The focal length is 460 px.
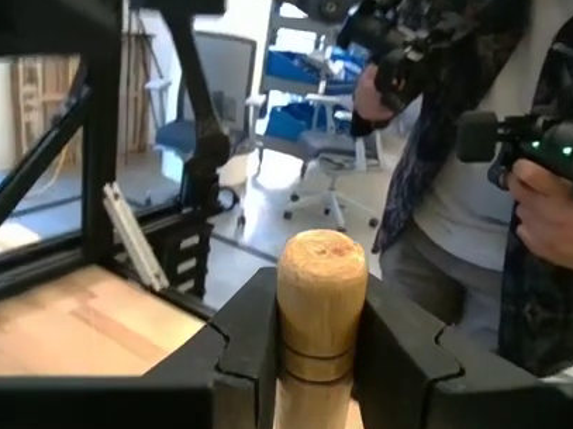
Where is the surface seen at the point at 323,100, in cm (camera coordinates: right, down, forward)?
(27.7, -88.2, 352.3)

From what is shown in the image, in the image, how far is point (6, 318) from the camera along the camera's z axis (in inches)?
18.89

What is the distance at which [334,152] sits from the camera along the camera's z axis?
317.0 centimetres

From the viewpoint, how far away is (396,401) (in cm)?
6.9

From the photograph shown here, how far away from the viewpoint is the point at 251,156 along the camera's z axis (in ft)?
12.29

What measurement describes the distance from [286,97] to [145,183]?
1329 mm

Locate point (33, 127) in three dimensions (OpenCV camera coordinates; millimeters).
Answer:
(-1800, -620, 3132)

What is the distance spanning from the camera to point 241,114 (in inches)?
116.71

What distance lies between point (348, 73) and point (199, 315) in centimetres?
339.4

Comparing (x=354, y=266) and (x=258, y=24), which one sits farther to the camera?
(x=258, y=24)

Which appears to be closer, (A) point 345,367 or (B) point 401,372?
(B) point 401,372

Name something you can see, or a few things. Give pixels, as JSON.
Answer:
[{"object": "person", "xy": [565, 215]}]

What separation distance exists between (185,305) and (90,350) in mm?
129

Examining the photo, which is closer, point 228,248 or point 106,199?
point 106,199

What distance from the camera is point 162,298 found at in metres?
0.57

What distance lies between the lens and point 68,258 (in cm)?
58.7

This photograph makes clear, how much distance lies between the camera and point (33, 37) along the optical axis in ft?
0.50

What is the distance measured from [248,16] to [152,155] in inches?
57.96
